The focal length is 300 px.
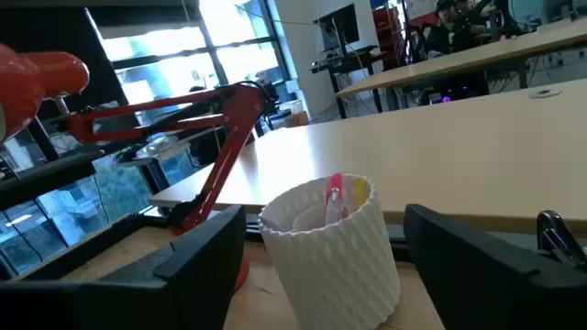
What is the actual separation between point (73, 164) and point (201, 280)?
3.450 feet

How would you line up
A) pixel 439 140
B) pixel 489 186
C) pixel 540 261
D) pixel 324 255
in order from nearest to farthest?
1. pixel 540 261
2. pixel 324 255
3. pixel 489 186
4. pixel 439 140

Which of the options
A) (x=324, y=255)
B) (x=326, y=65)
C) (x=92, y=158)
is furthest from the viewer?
(x=326, y=65)

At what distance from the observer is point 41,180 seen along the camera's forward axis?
825 millimetres

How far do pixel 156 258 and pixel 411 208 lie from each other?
0.079m

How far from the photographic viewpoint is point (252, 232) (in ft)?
1.681

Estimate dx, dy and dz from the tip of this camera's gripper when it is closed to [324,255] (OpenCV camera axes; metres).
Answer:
(0.012, 0.056, 0.136)

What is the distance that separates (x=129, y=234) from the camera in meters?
0.726

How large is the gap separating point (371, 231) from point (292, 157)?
721mm

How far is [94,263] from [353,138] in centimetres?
73.2

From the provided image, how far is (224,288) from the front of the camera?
8.5 cm

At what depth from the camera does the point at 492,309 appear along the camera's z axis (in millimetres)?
64

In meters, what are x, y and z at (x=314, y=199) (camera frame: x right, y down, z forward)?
(0.018, 0.036, 0.321)

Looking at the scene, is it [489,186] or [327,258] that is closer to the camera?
[327,258]

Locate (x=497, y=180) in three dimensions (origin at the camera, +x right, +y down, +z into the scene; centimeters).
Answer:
(30.0, 2.1, 44.0)

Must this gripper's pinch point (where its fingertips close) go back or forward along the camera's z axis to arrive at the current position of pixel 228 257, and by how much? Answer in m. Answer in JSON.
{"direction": "back", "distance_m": 0.022}

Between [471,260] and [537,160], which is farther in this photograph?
[537,160]

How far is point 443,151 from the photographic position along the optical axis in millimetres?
599

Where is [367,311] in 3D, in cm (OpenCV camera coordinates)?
(6.1, 12.8, 25.9)

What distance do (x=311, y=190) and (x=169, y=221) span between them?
1.513ft

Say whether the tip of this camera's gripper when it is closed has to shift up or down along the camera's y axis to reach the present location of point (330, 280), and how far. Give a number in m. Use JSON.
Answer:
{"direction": "down", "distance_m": 0.079}

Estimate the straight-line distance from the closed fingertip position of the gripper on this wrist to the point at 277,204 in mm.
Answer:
203

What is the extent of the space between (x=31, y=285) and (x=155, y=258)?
0.032 m

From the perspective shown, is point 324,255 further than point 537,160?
No

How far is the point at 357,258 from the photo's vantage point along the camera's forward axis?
0.801 ft

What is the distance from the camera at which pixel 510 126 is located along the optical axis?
606mm

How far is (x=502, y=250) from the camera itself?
68mm
